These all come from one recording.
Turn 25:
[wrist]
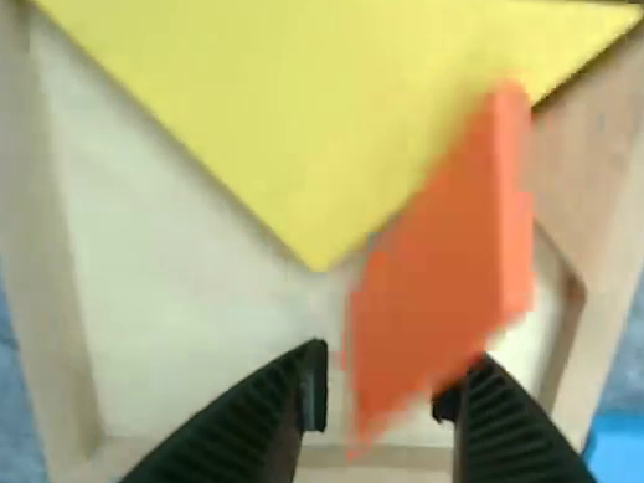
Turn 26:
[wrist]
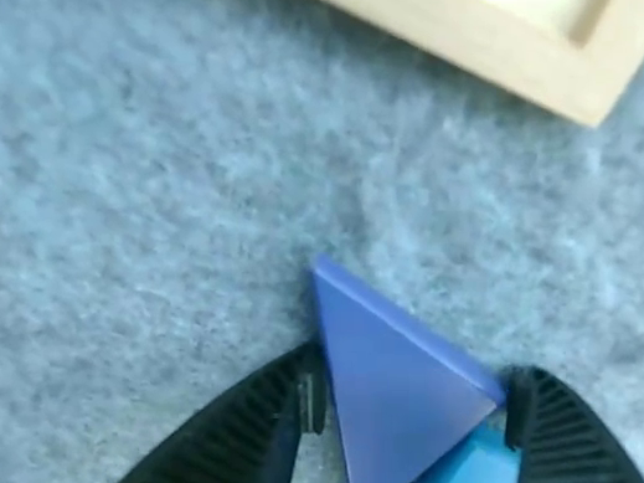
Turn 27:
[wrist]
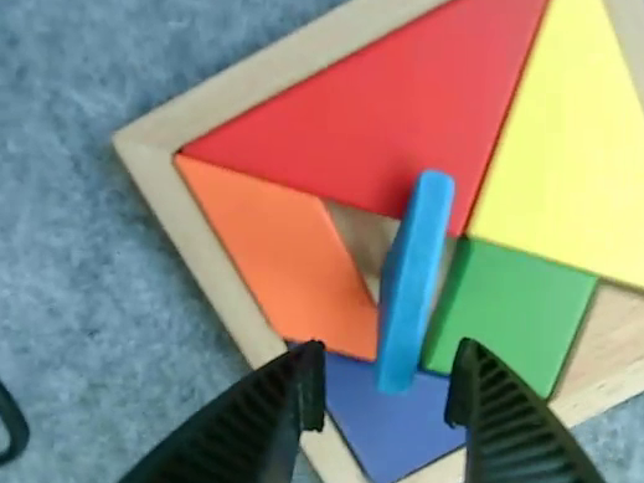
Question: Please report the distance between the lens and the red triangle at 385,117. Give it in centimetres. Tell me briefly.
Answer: Depth: 12.8 centimeters.

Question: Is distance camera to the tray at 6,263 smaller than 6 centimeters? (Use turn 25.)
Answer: Nope.

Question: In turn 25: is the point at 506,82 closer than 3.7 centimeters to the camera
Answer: Nope.

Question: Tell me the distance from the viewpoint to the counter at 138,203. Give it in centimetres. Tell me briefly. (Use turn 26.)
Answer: Close to 10.3 centimeters.

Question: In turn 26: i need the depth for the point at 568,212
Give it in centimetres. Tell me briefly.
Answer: Depth: 9.7 centimeters.

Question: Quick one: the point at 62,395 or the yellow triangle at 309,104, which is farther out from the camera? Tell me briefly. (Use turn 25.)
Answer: The point at 62,395 is further.

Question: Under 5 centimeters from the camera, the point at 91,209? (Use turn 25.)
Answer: Nope.

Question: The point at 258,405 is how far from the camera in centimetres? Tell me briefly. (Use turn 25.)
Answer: 8.6 centimeters or so.

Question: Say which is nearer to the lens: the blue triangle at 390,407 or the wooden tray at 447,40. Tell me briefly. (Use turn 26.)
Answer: The wooden tray.

